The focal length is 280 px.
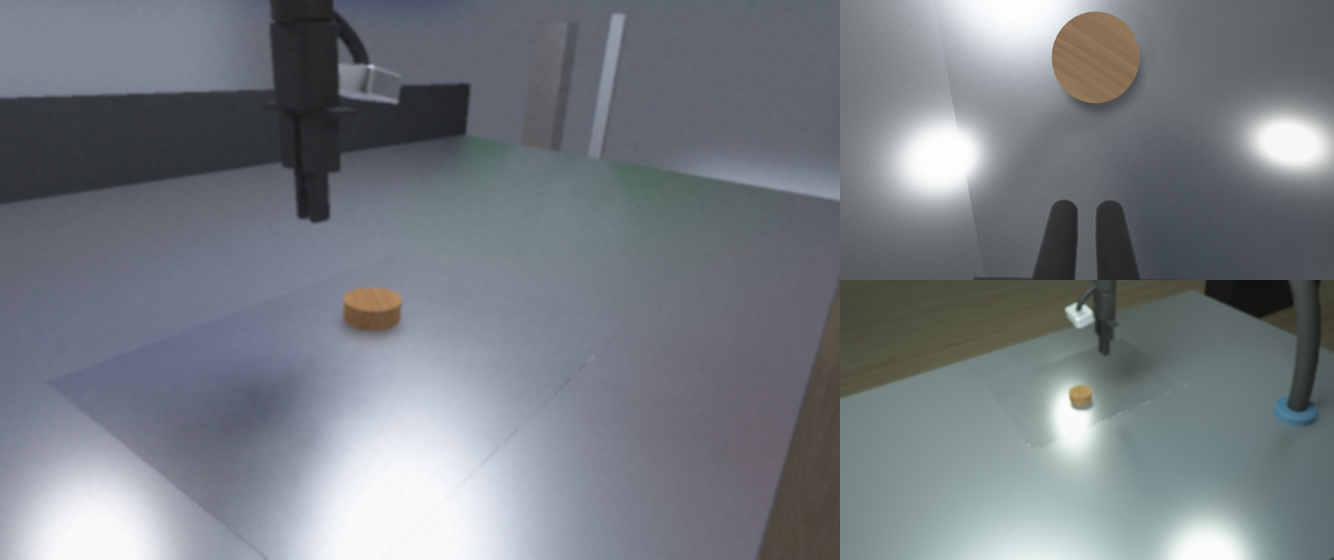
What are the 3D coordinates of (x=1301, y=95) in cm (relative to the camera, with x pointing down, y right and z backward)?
(-3.5, 16.8, -21.8)

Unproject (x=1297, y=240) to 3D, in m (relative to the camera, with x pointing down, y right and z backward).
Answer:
(0.088, 0.185, -0.246)

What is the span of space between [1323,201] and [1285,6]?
0.165 meters

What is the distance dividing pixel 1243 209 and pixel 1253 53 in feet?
0.417

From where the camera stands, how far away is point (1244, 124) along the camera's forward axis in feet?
0.727

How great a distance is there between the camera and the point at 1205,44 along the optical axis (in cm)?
20.7

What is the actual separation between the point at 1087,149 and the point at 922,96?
13.0cm

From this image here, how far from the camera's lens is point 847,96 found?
0.675ft

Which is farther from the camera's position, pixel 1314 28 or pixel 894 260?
pixel 894 260

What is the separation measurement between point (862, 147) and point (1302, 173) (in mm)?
352

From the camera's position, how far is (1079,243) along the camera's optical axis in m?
0.238

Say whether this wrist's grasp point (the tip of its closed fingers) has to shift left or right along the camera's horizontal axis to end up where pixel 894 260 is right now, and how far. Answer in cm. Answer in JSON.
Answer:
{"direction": "left", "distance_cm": 16.2}

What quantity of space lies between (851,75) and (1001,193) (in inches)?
5.42

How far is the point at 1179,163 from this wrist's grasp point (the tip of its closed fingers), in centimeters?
14.0

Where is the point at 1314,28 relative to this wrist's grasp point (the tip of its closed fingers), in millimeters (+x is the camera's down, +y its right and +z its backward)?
(-115, 169, -99)

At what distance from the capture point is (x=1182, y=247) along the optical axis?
9.56 inches

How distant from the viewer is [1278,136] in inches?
8.85

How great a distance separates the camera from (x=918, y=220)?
0.749 ft

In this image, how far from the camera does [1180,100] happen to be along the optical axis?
215mm

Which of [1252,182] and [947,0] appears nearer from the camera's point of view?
[947,0]

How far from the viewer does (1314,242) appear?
247 millimetres

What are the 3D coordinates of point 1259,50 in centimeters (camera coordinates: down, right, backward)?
(-6.7, 13.0, -21.0)

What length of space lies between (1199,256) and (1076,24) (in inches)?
8.50
